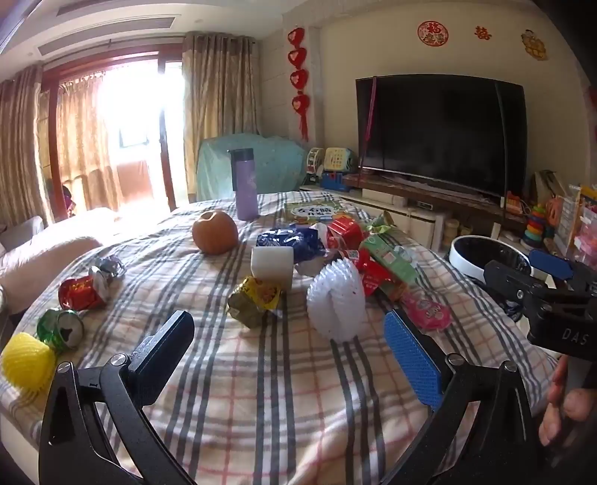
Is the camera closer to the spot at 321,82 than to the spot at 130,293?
no

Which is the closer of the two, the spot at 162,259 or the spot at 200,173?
the spot at 162,259

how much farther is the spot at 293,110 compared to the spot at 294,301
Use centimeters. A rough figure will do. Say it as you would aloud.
one hundred seventy-two centimetres

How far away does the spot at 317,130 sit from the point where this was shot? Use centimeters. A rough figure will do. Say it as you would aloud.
one hundred ninety-four centimetres

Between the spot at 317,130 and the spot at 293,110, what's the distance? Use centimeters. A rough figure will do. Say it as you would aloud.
thirty-six centimetres

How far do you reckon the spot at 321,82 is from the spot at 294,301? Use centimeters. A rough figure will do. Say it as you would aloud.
two hundred twenty centimetres

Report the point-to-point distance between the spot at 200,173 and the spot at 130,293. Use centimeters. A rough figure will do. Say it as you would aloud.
two hundred eighteen centimetres

